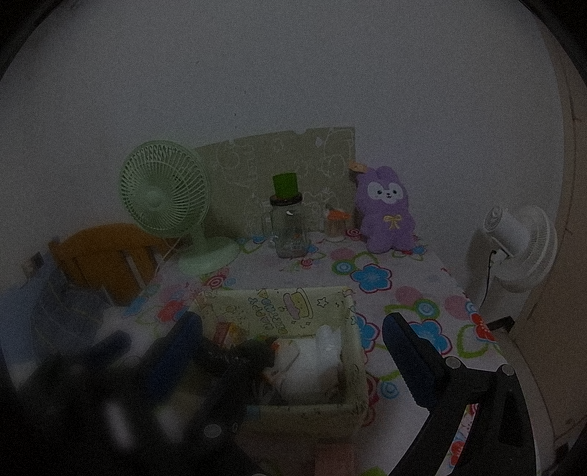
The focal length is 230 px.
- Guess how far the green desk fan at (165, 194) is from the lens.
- approx. 36.7 centimeters
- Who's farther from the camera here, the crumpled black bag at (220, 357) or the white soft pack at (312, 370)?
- the white soft pack
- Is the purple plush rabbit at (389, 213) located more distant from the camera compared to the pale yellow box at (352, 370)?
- yes
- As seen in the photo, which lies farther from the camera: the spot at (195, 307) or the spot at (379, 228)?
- the spot at (379, 228)
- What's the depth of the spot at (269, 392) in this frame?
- approx. 20.2 centimeters
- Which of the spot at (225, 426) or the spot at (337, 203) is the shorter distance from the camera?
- the spot at (225, 426)
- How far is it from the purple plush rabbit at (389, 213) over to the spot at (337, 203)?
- approx. 16.7 centimeters
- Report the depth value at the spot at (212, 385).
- approx. 24.4 centimeters
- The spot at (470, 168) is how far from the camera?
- approx. 50.4 centimeters
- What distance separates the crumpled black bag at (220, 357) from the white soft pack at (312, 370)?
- approx. 10.4 centimeters
